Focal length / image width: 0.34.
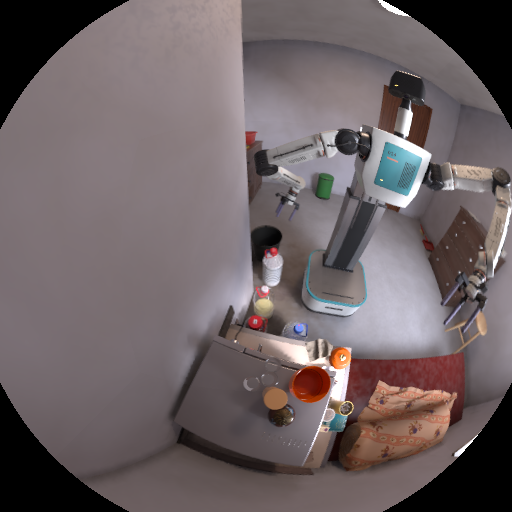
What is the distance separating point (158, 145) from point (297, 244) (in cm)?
168.7

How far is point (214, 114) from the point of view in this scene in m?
0.33

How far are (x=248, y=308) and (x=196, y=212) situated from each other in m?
1.07

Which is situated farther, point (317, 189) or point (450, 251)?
point (317, 189)

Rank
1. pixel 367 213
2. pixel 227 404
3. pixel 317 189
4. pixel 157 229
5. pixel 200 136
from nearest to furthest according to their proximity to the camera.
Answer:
pixel 157 229, pixel 200 136, pixel 227 404, pixel 367 213, pixel 317 189

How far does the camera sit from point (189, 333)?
0.46 m

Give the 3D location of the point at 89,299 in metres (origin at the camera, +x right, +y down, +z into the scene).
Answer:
(-0.231, 0.060, 0.153)

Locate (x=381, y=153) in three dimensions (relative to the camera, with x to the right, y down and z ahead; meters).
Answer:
(0.481, -0.393, 0.452)

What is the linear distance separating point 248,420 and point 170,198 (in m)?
0.64

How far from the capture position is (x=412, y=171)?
1.405ft

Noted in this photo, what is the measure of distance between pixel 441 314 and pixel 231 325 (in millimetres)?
2290

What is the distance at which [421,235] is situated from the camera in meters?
1.94

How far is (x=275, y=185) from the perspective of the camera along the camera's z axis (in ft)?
8.98

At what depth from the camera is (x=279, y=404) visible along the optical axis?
275 mm

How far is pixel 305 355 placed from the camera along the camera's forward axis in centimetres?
72.8

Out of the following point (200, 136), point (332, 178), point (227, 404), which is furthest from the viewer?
point (332, 178)

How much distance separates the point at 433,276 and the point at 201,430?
9.079 ft

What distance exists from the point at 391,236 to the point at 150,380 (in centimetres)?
276.0

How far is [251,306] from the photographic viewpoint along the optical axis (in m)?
1.34

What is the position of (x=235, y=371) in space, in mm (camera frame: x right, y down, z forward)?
(-67, 379, 474)

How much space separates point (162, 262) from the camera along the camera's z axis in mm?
312

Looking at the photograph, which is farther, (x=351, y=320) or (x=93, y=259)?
(x=351, y=320)

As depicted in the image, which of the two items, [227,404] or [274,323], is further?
[274,323]
